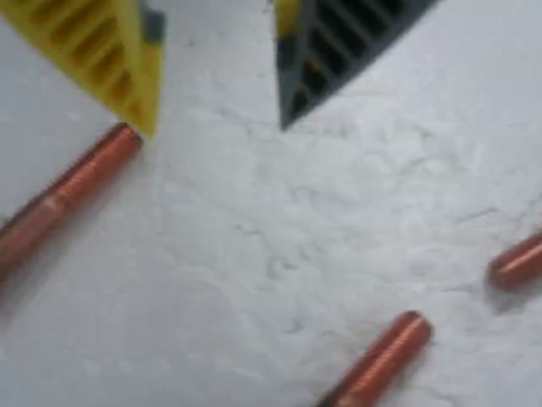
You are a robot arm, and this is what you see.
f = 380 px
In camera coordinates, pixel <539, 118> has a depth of 17 cm.
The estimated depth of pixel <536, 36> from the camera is 17 cm.
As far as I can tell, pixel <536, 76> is 17 cm from the camera.
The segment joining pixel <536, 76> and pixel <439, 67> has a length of 4 cm.
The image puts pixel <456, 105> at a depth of 17 cm.
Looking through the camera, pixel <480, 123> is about 17 cm away.
